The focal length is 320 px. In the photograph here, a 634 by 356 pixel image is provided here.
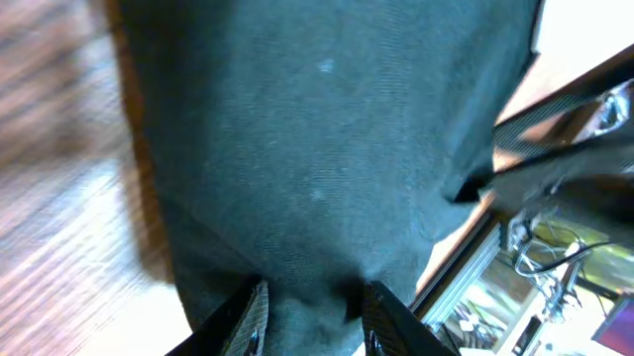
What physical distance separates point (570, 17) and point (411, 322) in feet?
1.089

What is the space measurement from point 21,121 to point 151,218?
4.8cm

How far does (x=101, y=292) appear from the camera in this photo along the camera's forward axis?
118 millimetres

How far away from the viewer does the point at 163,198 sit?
10.7 cm

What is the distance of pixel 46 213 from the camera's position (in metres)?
0.097

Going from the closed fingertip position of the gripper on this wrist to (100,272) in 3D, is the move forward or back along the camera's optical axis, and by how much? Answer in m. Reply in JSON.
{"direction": "forward", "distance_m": 0.020}

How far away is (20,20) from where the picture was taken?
7.8 cm

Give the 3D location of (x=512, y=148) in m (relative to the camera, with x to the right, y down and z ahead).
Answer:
(0.105, -0.016, 0.173)

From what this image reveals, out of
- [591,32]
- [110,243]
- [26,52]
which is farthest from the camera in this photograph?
[591,32]

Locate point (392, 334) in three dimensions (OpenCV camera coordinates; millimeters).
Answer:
(15, 31, 65)

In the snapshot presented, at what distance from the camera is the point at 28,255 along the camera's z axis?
3.90 inches

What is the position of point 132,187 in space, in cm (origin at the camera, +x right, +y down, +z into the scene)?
(-6.4, 0.3, 11.0)

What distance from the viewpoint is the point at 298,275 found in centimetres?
10.7

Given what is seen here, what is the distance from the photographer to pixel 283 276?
0.105m

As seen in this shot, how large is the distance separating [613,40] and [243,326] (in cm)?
50.9

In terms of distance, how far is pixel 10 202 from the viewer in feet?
0.298

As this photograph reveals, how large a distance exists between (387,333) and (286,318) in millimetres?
47

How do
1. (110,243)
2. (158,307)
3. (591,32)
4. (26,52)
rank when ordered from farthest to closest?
(591,32) > (158,307) > (110,243) > (26,52)

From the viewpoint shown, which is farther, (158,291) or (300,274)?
(158,291)

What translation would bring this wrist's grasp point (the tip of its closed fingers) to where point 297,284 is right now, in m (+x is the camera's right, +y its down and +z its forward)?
(-0.006, 0.001, 0.012)

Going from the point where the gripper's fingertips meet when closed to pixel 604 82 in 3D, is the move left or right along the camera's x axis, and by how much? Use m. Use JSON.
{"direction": "right", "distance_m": 0.131}

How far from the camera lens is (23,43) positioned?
80mm

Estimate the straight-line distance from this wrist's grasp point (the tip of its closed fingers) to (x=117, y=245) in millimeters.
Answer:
75

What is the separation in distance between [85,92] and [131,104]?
1.2 centimetres

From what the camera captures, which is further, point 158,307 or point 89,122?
point 158,307

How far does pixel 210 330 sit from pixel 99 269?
0.079m
